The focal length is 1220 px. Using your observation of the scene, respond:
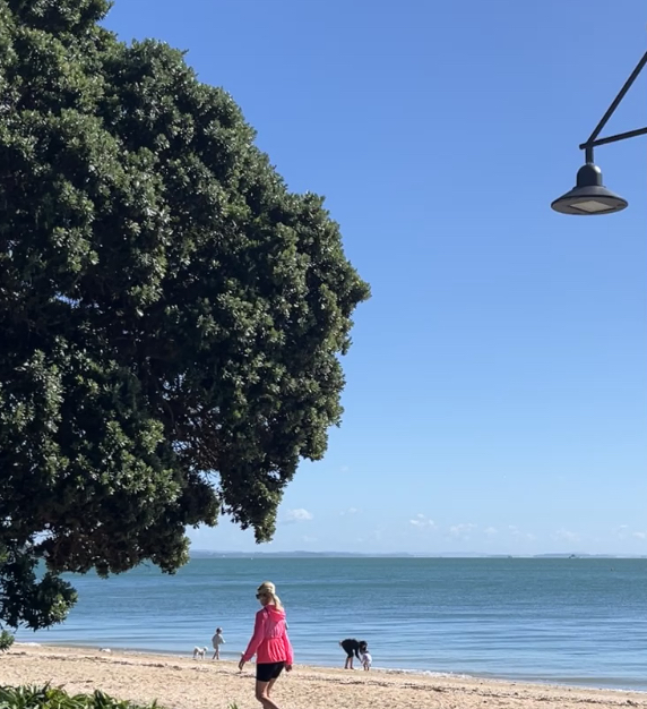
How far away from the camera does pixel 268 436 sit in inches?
469

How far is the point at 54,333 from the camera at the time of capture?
10887mm

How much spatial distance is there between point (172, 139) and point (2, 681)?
56.7 feet

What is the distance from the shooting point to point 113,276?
36.0 ft

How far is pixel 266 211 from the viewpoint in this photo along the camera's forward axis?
1213 centimetres

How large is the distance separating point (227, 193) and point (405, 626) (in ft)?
164

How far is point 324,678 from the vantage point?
2781 centimetres

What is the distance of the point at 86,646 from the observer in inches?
1780

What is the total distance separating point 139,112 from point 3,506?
12.6ft

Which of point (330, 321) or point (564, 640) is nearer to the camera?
point (330, 321)

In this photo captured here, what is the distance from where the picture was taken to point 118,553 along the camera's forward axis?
37.7 feet

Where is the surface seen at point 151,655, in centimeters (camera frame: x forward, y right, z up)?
(3944, -556, -972)

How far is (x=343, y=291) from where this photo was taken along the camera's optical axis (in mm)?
12595

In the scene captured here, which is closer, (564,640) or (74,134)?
(74,134)

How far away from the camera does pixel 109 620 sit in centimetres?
6825

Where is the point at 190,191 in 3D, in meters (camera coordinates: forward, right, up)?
(11.53, -1.21, 1.49)

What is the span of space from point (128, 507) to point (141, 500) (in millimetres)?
172

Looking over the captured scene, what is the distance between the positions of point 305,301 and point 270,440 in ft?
4.57

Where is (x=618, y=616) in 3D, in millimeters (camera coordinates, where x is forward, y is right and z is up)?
(63891, 15888, -14137)

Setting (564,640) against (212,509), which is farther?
(564,640)

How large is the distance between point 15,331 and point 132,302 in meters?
1.06
